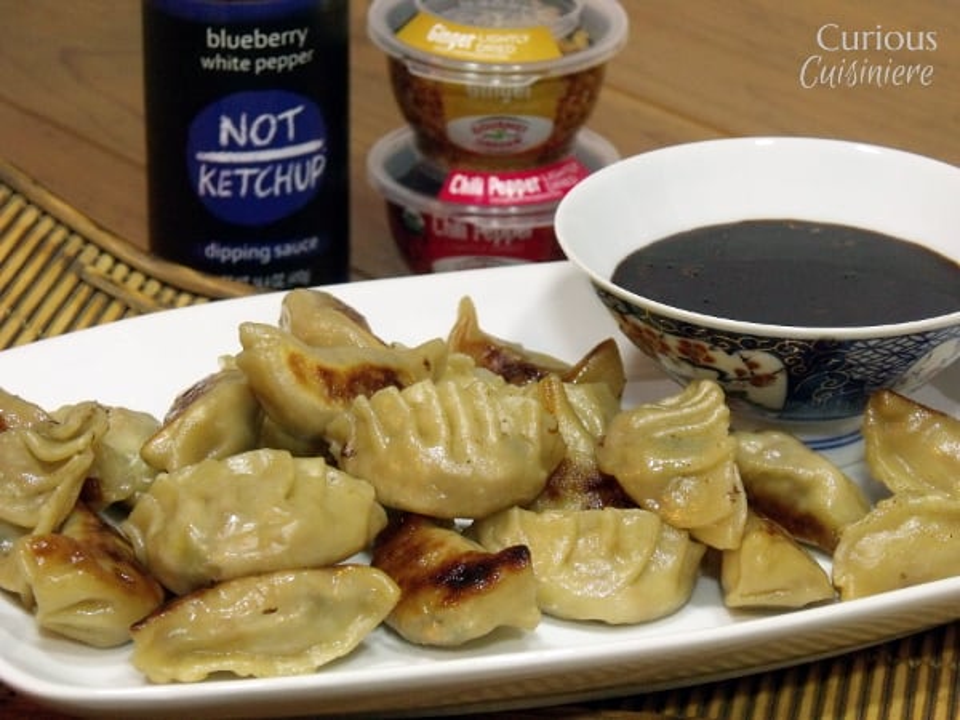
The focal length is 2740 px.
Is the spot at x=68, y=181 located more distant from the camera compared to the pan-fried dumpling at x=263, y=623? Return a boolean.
True
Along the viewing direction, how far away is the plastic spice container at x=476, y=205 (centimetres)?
97cm.
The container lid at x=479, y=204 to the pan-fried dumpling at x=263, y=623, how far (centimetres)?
Approximately 30cm.
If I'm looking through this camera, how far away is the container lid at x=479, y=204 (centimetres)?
About 97cm.
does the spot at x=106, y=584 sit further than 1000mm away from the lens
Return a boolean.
False
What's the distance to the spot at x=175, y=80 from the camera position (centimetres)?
92cm or so.
